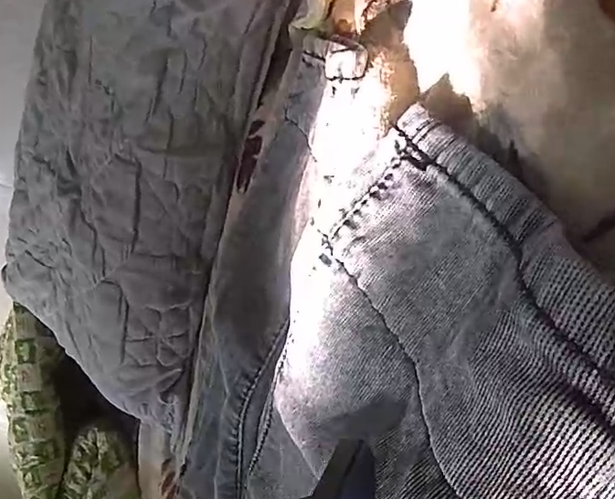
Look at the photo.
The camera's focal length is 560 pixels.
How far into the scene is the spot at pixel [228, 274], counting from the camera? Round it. 37 cm.
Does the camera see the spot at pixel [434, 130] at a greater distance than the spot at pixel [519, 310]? Yep.
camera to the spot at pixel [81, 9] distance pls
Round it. 54 cm.
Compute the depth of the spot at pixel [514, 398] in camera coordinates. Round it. 11 cm.
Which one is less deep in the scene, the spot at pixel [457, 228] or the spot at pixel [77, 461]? The spot at pixel [457, 228].
